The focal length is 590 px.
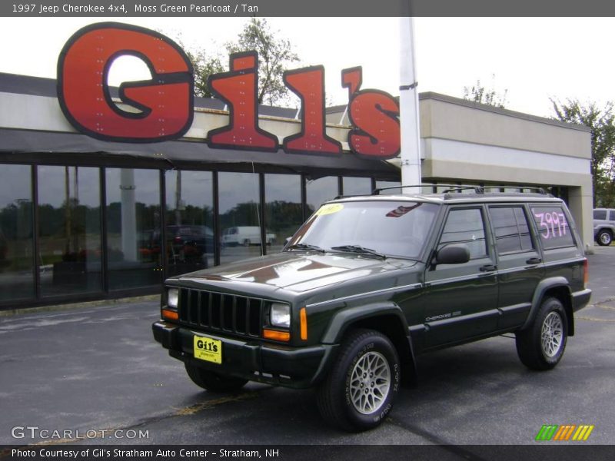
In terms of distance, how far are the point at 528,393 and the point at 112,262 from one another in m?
8.73

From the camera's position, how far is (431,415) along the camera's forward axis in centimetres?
491

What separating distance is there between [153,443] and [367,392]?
1.63 m

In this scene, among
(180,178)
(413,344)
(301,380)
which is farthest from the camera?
(180,178)

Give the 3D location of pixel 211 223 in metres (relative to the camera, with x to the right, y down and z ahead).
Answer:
(-2.19, -0.17, 13.35)

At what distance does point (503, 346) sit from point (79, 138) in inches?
319

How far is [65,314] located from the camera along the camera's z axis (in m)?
10.3

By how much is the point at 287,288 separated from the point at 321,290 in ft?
0.83

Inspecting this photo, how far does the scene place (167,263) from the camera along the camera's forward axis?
1266 cm

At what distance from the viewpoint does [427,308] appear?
16.6ft

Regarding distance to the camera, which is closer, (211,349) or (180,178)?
(211,349)

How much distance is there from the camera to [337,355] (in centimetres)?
437

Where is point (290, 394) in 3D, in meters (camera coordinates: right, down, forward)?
(-0.16, 1.55, 5.57)

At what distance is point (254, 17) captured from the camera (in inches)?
1409

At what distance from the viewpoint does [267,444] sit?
4293 mm

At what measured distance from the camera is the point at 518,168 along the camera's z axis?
792 inches

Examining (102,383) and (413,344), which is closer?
(413,344)

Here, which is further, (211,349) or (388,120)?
(388,120)

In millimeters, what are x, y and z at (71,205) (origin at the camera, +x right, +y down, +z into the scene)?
(-4518, -479, 11305)

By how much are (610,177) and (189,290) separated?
137ft

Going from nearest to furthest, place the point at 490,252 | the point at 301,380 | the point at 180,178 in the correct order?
the point at 301,380 < the point at 490,252 < the point at 180,178

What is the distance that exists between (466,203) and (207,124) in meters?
8.25

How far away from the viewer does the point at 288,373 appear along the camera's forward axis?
4.12 meters
